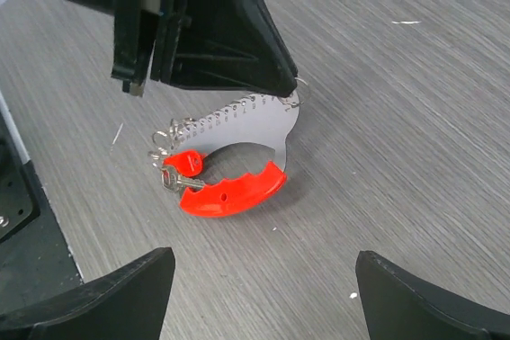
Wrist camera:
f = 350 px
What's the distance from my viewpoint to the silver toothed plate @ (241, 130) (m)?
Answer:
0.31
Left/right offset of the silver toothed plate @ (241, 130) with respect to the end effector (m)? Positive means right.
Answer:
-0.02
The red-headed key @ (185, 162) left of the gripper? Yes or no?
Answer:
yes
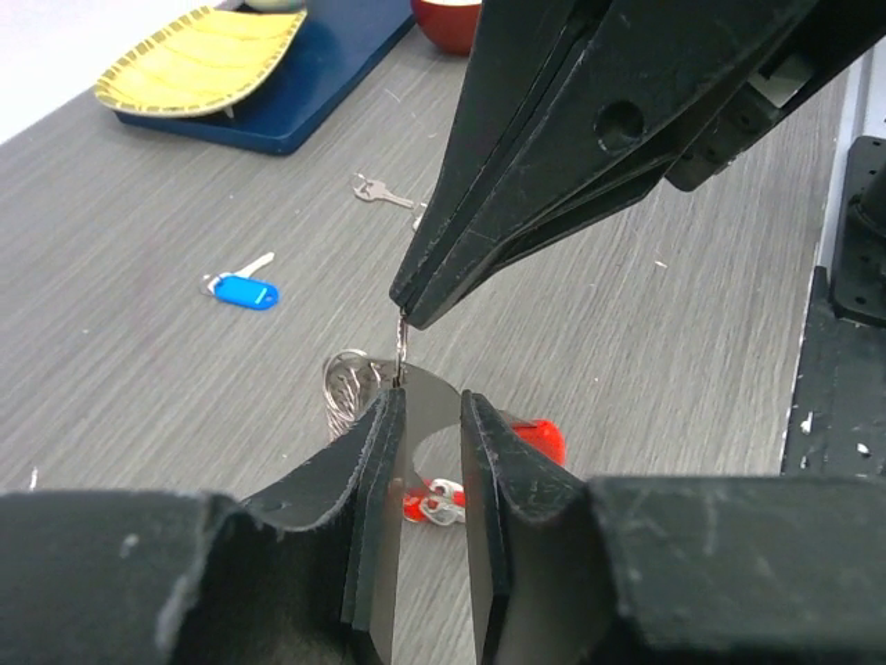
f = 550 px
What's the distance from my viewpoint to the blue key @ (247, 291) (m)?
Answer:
0.38
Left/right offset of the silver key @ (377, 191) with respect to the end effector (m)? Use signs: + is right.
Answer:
-0.05
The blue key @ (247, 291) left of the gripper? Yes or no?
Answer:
yes
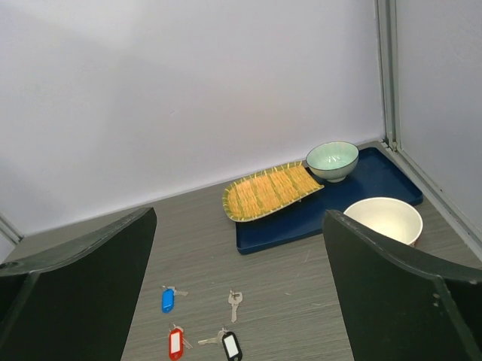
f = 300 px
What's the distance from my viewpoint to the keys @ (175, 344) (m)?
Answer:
0.46
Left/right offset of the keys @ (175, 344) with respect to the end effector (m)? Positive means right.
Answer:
-0.10
